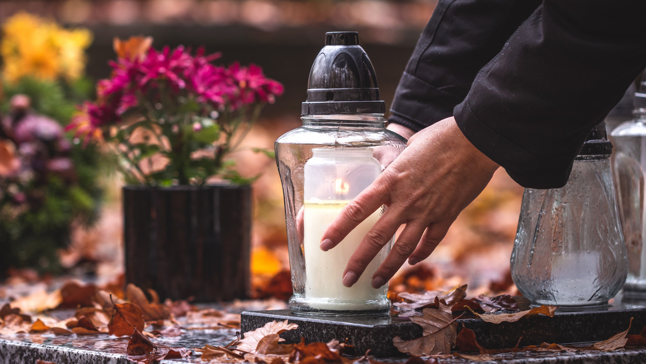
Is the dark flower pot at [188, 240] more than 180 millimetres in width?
No.
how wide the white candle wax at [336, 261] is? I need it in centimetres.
About 6.9 centimetres across.
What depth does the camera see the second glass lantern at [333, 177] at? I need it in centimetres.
85.1 centimetres, roughly.
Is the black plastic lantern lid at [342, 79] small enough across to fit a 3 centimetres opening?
No.
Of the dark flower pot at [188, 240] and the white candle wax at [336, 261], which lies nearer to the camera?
The white candle wax, I think.
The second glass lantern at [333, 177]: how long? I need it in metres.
Roughly 0.232 metres at its longest.
